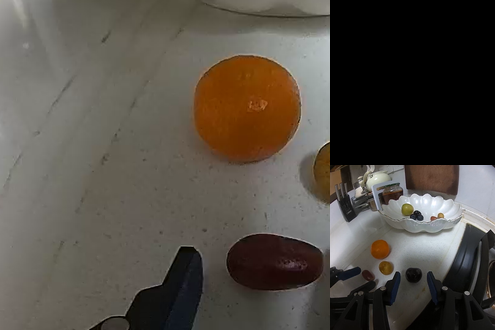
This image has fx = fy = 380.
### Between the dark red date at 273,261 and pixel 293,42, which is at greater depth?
pixel 293,42

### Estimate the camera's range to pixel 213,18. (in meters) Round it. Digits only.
0.23

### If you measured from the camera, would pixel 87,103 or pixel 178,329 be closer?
pixel 178,329

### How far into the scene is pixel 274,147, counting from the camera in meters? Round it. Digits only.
0.14

